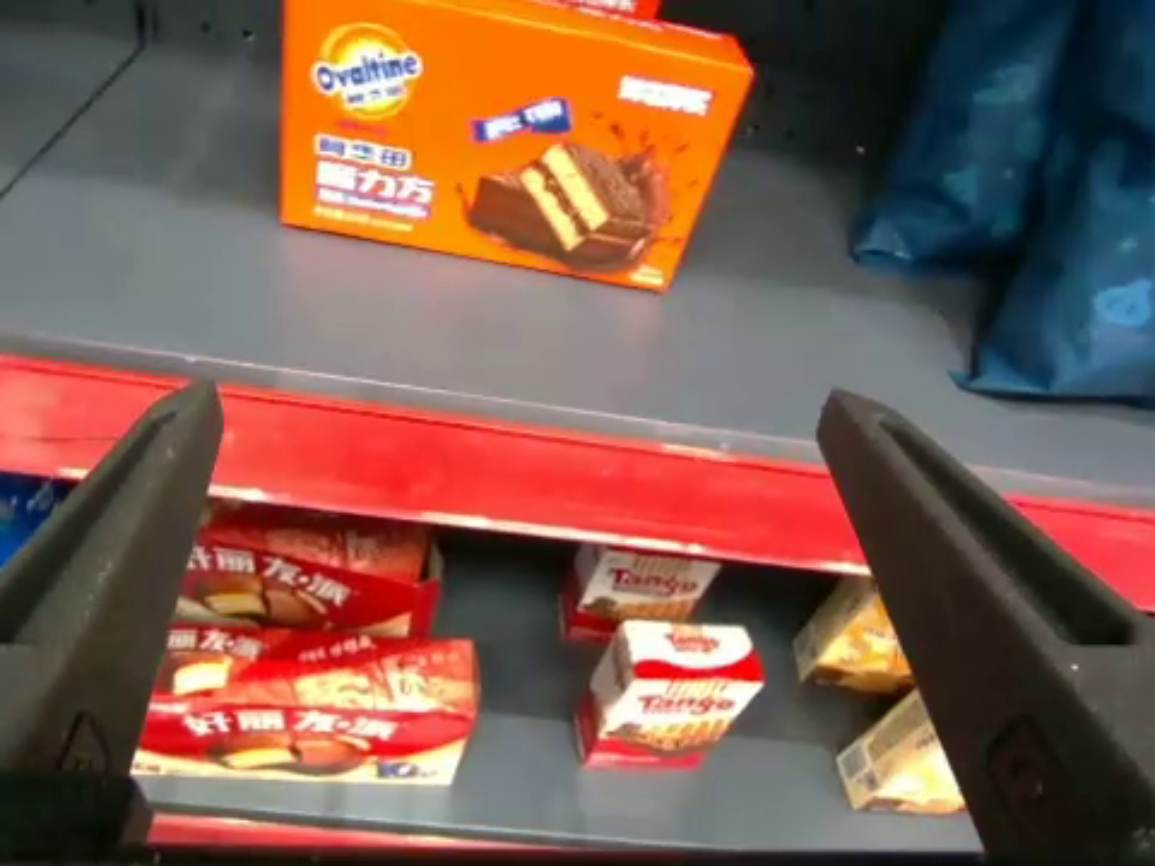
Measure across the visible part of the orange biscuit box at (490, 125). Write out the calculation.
Actual size ≈ 17.9 cm
Endpoints: (283, 88), (716, 167)
Size in the image = √((716 − 283)² + (167 − 88)²) = 440 px
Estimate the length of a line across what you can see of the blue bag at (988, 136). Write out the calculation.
Actual size ≈ 6.9 cm
Endpoints: (913, 118), (1043, 150)
Size in the image = √((1043 − 913)² + (150 − 118)²) = 134 px
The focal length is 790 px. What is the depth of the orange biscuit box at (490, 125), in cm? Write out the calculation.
Depth = focal length × actual size / size in the image = 790 × 17.9 / 440 = 32.1 cm
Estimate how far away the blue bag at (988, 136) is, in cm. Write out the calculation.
Depth = focal length × actual size / size in the image = 790 × 6.9 / 134 = 40.7 cm
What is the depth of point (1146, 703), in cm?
6.9
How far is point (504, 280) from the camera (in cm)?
34.3
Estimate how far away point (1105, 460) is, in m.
0.313
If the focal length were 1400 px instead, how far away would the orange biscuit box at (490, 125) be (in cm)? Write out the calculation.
Depth = focal length × actual size / size in the image = 1400 × 17.9 / 440 = 57.0 cm
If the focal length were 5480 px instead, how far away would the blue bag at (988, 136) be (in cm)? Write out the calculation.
Depth = focal length × actual size / size in the image = 5480 × 6.9 / 134 = 282.2 cm
